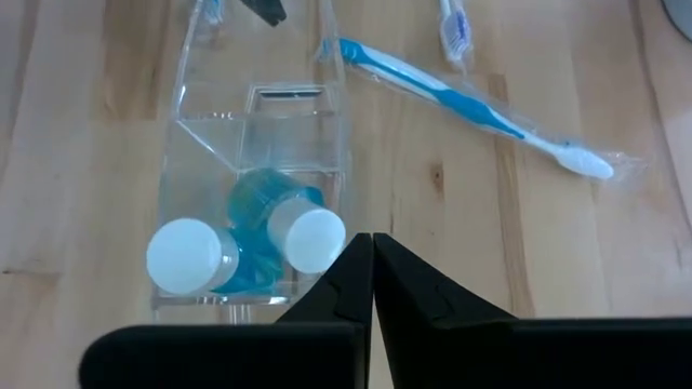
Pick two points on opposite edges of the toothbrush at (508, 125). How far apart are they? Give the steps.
True span ≈ 17.8 cm
Endpoints: (340, 44), (611, 175)
Apparent span = √((611 − 340)² + (175 − 44)²) = 301 px
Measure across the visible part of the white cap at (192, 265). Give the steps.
True span ≈ 2.2 cm
Endpoints: (192, 219), (192, 292)
Apparent span = 292 − 219 = 73 px
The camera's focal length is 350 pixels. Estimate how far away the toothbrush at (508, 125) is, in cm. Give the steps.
Distance = focal length × true span / apparent span = 350 × 17.8 / 301 = 20.7 cm
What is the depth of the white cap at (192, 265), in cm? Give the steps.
Distance = focal length × true span / apparent span = 350 × 2.2 / 73 = 10.5 cm
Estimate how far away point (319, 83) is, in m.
0.222
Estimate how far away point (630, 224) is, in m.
0.204
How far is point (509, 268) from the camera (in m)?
0.199
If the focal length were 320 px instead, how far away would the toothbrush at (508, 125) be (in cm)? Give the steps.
Distance = focal length × true span / apparent span = 320 × 17.8 / 301 = 18.9 cm
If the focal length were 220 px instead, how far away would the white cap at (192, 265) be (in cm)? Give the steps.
Distance = focal length × true span / apparent span = 220 × 2.2 / 73 = 6.6 cm
